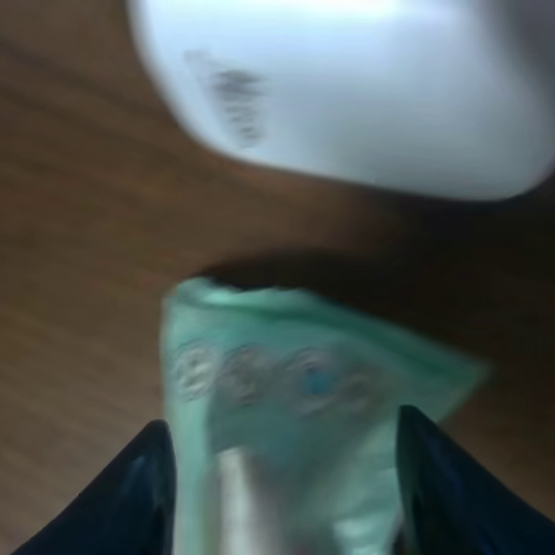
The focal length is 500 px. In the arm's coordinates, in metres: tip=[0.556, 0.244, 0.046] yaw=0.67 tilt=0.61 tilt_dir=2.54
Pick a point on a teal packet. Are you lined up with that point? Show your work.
Teal packet: pixel (295, 372)
Spot straight below the gripper: (300, 430)
Gap right in the picture ≈ -0.001 m
Gap up in the picture ≈ 0.015 m
Picture right, in the arm's axes = (cos(yaw), sin(yaw)) = (cos(0.67), sin(0.67)) = (0.784, 0.621)
Picture up, in the arm's axes = (-sin(yaw), cos(yaw)) = (-0.621, 0.784)
Move = gap right * picture right + gap up * picture up = -0.001 * (0.784, 0.621) + 0.015 * (-0.621, 0.784) = (-0.010, 0.011) m
New position = tip + move = (0.556, 0.244) + (-0.010, 0.011) = (0.546, 0.255) m
Length of the move = sqrt((-0.010)^2 + 0.011^2) = 0.015 m
Lined up (within 0.02 m)? 0.015 < 0.02, so yes
